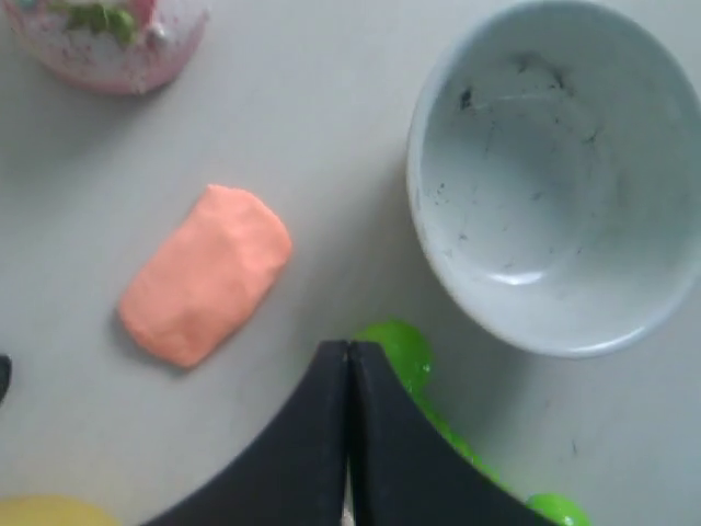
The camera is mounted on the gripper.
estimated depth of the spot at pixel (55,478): 20.0 cm.
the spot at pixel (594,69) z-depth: 22.0 cm.
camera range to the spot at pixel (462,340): 23.9 cm.
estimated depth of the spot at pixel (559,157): 24.4 cm.
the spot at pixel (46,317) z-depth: 20.0 cm.
